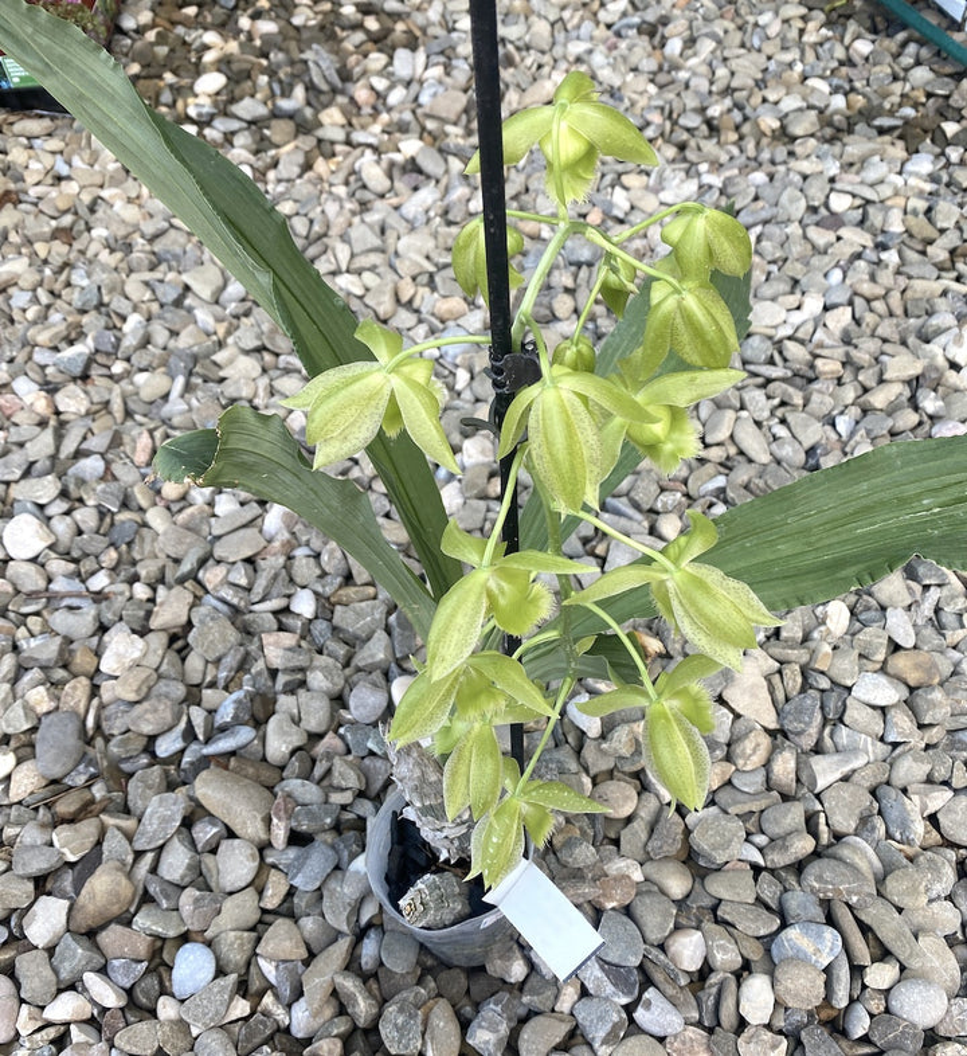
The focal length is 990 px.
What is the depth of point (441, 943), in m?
1.021
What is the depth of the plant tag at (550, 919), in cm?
79.7
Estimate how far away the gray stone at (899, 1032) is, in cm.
101.2
